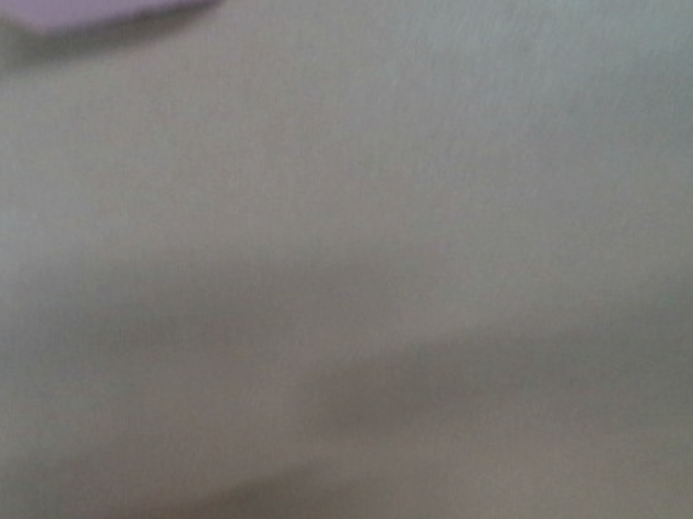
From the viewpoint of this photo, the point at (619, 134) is 9in away.
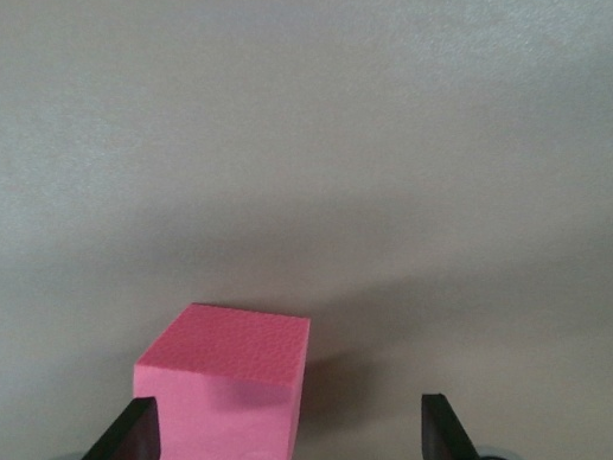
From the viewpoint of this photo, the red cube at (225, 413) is 7in away.
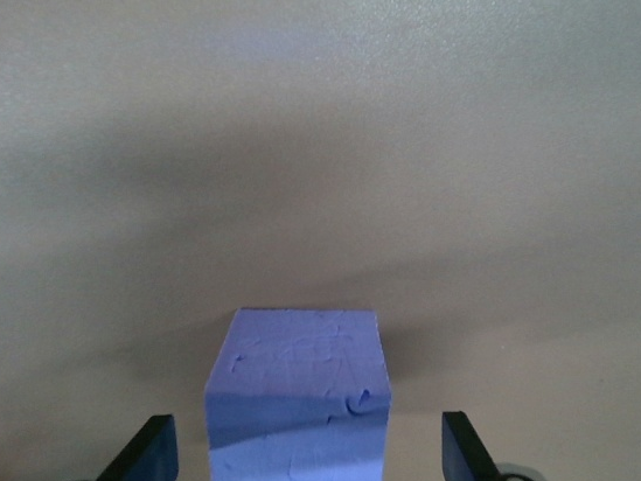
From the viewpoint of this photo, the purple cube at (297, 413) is 6in away.
